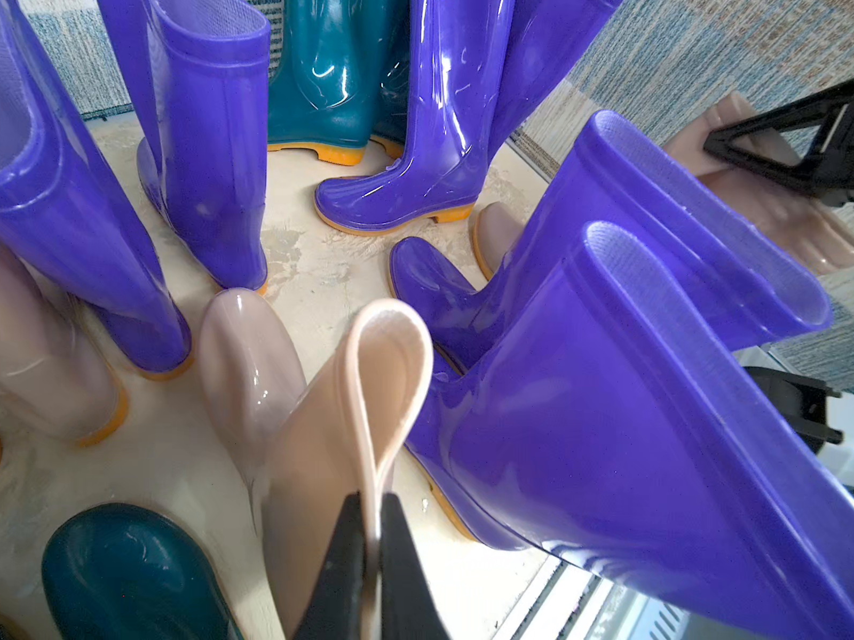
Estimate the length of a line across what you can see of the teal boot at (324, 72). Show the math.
True size ≈ 12.9 cm
Opposite edges: (279, 63), (379, 83)
Apparent size = √((379 − 279)² + (83 − 63)²) = 102 px
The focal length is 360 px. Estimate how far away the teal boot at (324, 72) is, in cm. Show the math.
Distance = focal length × true size ÷ apparent size = 360 × 12.9 ÷ 102 = 45.5 cm
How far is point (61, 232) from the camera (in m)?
0.15
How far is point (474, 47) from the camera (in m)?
0.42
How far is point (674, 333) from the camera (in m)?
0.15
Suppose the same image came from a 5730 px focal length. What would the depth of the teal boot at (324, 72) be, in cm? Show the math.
Distance = focal length × true size ÷ apparent size = 5730 × 12.9 ÷ 102 = 724.7 cm
